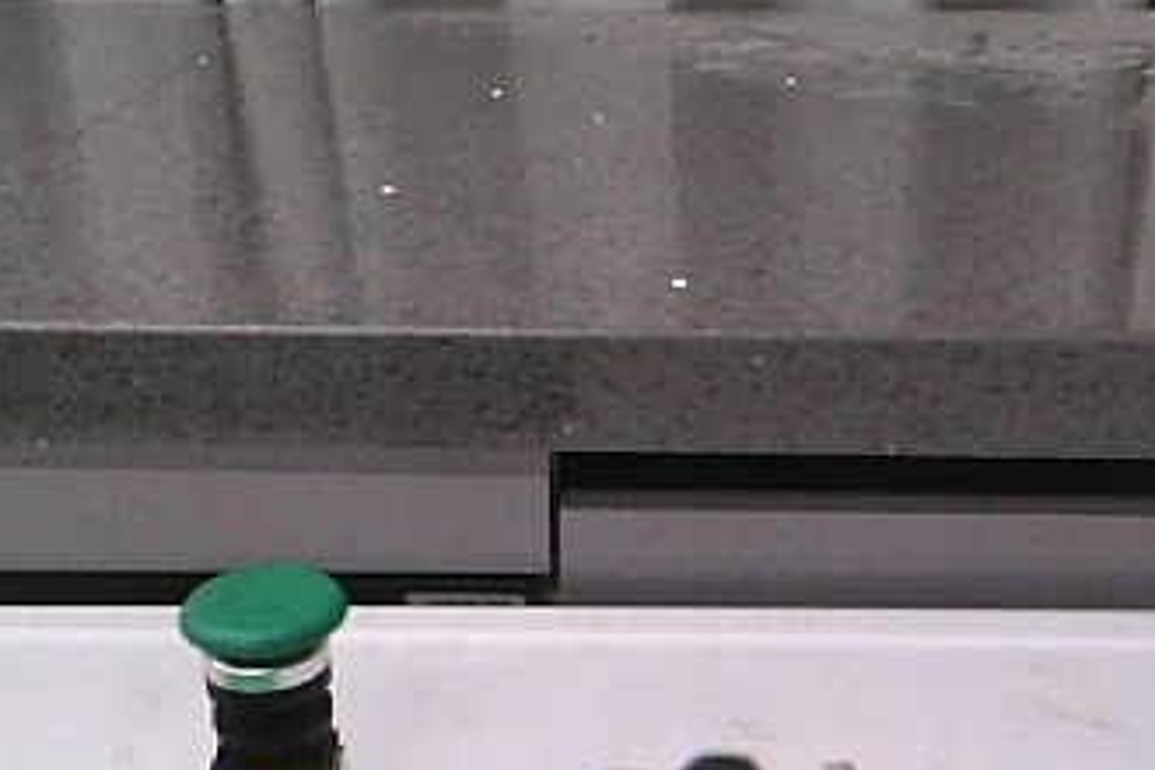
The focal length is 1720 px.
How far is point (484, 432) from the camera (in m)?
0.531
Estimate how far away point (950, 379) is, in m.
0.523
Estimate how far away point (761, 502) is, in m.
0.560
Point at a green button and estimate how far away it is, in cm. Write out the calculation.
Position in the image: (264, 614)
Edge pixels: (183, 614), (344, 614)
Size in the image = 344 - 183 = 161 px
Real size: about 3.7 cm
Distance = focal length * real size / size in the image = 1720 * 3.7 / 161 = 39.5 cm
